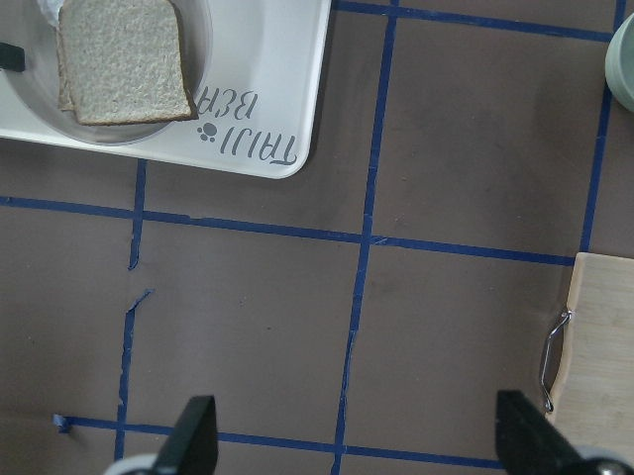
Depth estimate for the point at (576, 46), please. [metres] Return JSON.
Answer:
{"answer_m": 0.473}
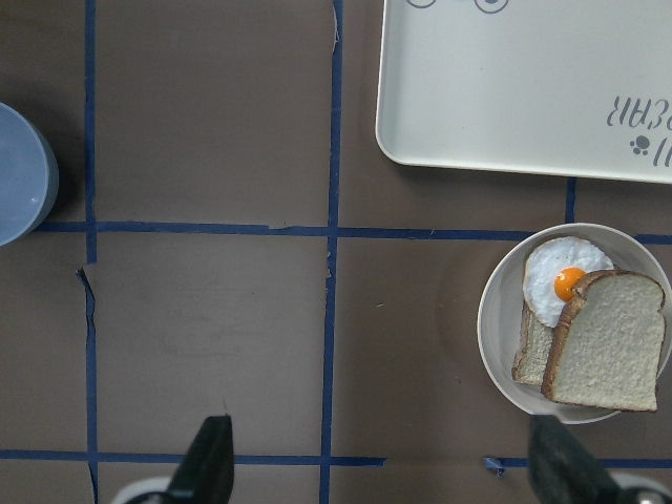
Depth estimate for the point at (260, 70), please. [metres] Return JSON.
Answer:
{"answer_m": 0.476}
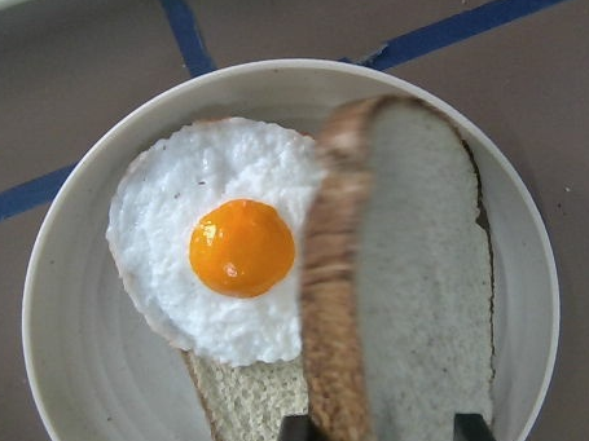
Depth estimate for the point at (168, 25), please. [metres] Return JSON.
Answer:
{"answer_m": 0.230}
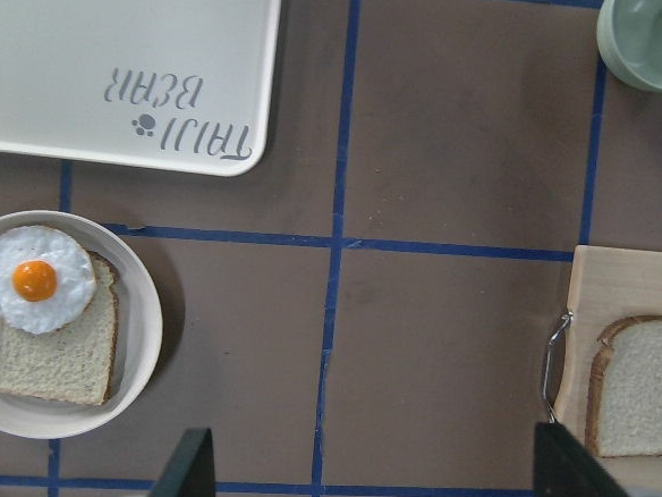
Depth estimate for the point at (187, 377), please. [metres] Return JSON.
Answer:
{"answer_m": 0.483}
